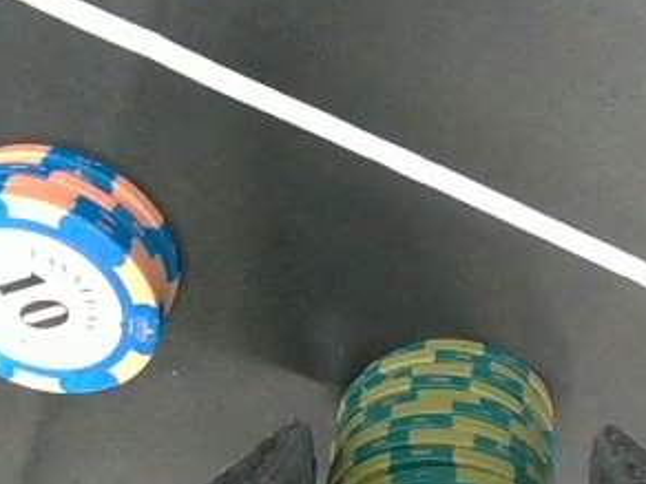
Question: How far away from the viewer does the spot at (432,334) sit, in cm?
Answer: approximately 15.5 cm

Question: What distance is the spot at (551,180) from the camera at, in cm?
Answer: approximately 13.5 cm

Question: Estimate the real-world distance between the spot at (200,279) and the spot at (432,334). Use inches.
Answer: approximately 1.6 in

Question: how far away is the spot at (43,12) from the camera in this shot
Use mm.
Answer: approximately 135 mm

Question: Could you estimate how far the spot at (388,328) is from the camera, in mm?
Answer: approximately 156 mm

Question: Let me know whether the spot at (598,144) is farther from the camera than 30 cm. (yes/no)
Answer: no

